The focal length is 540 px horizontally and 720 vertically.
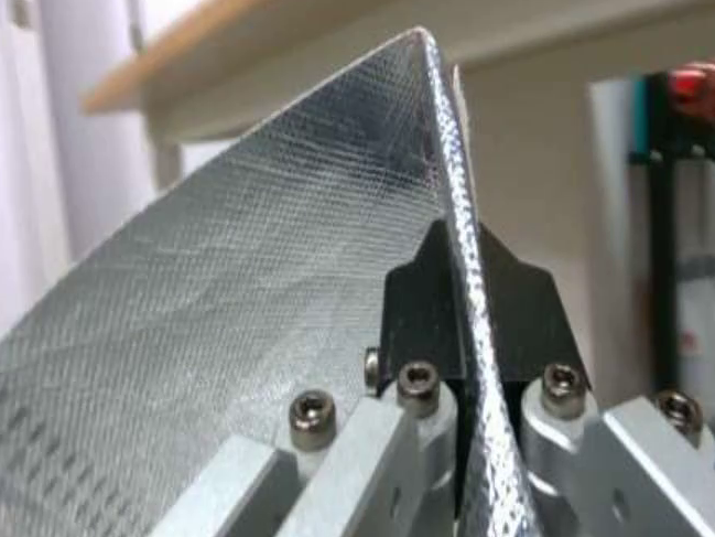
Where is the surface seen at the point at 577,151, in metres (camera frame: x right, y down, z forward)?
(0.391, -0.154, 0.908)

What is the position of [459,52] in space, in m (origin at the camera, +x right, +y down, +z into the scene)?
(0.070, -0.109, 0.353)

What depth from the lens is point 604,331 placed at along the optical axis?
38.16 inches

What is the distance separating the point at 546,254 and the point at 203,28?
0.728 m

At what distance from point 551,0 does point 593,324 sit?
0.759m

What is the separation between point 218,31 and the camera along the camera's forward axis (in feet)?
1.467

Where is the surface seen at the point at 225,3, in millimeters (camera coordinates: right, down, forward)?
(-101, -154, 422)

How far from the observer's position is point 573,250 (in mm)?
943

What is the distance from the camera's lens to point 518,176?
1.011m

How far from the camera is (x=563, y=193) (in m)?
0.941

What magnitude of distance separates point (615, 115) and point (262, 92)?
715 millimetres

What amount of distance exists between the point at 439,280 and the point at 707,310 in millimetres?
1083

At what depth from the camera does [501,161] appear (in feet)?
3.393

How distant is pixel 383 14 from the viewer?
0.377 metres

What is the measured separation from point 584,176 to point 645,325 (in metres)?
0.329

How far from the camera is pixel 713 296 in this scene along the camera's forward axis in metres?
0.970

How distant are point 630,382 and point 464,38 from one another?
898 millimetres

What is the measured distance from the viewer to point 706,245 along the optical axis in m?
1.016
